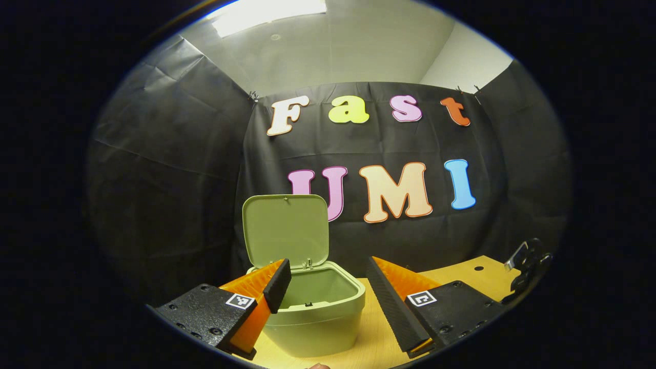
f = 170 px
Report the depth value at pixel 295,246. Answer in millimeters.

Looks like 342 millimeters.

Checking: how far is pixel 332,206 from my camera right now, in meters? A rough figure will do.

It's 0.76 meters away.

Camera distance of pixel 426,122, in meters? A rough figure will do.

Depth: 0.73 meters.

